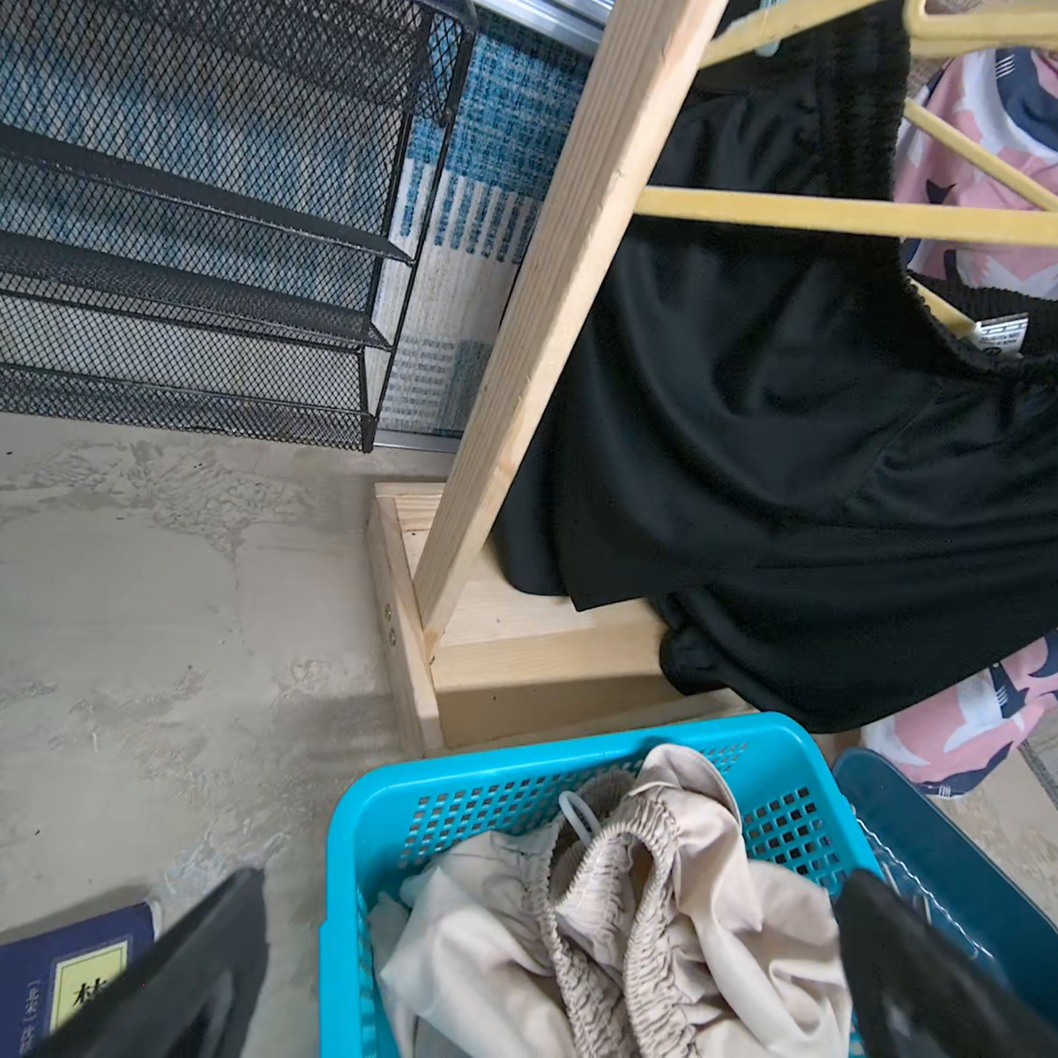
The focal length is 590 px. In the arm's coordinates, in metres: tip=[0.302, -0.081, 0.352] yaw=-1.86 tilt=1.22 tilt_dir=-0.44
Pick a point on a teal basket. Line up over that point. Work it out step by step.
Teal basket: pixel (410, 809)
Going straight down, the gripper lands at: (364, 988)
Error right in the picture ≈ 0.010 m
Error up in the picture ≈ 0.074 m
Picture right, in the arm's axes = (cos(yaw), sin(yaw)) = (cos(-1.86), sin(-1.86)) = (-0.285, -0.958)
Picture up, in the arm's axes = (-sin(yaw), cos(yaw)) = (0.958, -0.285)
Move = error right * picture right + error up * picture up = 0.010 * (-0.285, -0.958) + 0.074 * (0.958, -0.285) = (0.068, -0.031) m
Goal = tip + move = (0.302, -0.081) + (0.068, -0.031) = (0.370, -0.112) m
Length of the move = sqrt(0.068^2 + (-0.031)^2) = 0.075 m
Already lined up (within 0.02 m)? 0.075 >= 0.02, so no
